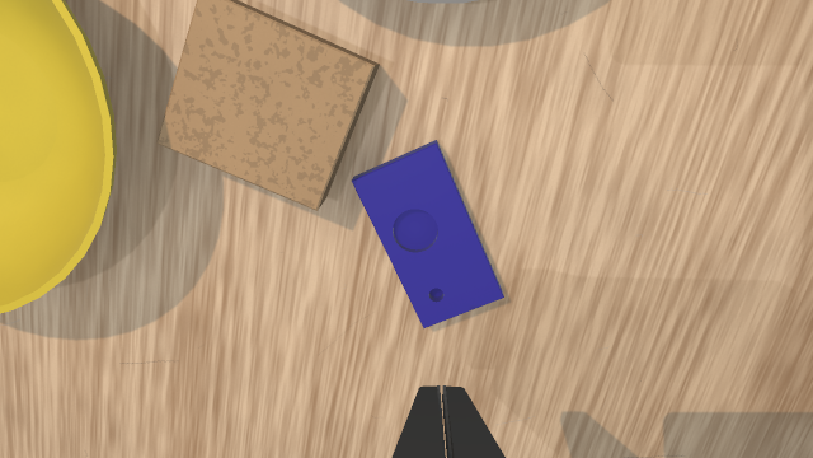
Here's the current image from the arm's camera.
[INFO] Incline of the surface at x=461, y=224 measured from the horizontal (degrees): 1°
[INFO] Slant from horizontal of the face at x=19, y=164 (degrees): 0°
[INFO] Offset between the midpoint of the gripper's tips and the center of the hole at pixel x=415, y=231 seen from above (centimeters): 1 cm
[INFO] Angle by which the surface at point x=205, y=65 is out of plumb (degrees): 90°
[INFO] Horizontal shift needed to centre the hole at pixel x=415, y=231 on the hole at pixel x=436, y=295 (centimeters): 3 cm
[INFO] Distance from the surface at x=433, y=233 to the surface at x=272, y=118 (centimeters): 8 cm
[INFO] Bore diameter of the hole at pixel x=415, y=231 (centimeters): 2 cm
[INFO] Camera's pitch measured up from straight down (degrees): 18°
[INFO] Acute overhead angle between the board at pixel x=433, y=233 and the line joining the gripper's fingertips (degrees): 65°
